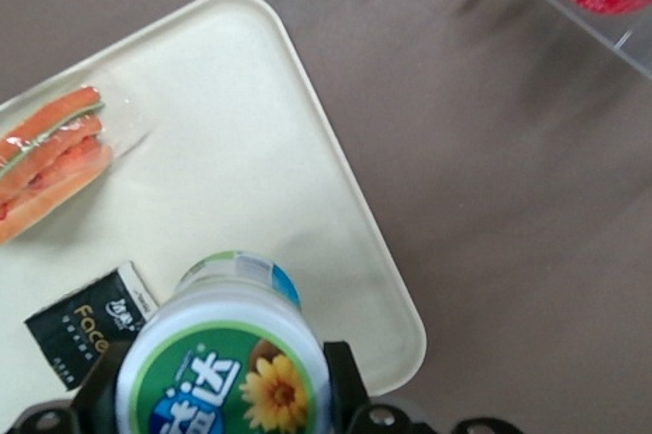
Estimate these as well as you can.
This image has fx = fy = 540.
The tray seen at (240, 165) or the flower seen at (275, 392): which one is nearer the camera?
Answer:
the flower
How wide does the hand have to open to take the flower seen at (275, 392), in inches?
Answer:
0.6 inches
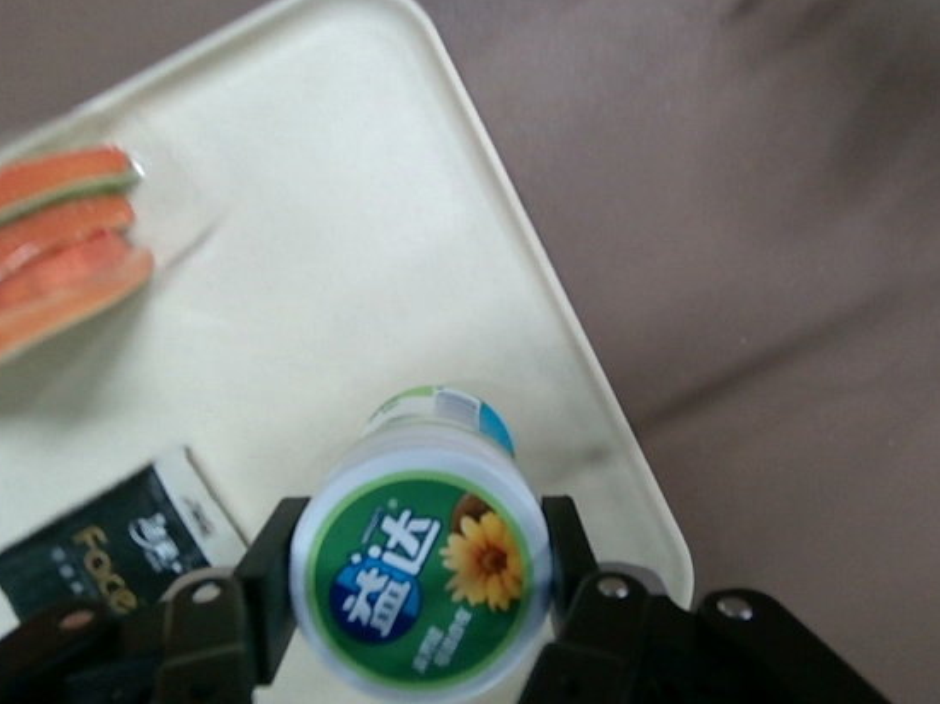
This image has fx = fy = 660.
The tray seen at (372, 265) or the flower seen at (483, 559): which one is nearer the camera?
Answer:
the flower
